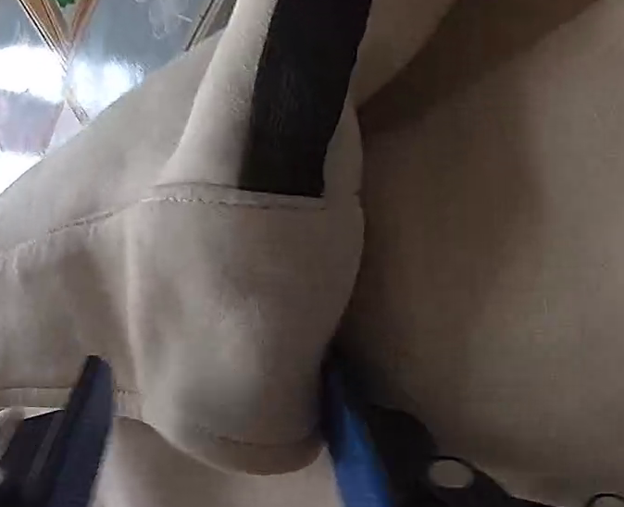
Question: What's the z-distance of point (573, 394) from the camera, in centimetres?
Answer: 9.1 cm.

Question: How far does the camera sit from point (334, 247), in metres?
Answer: 0.104 m.

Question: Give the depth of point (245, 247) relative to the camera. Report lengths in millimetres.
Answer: 101 mm.

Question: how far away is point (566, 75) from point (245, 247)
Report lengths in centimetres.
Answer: 6.6 cm.

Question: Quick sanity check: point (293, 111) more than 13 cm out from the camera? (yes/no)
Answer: No.

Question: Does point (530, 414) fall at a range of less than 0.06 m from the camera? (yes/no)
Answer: No.

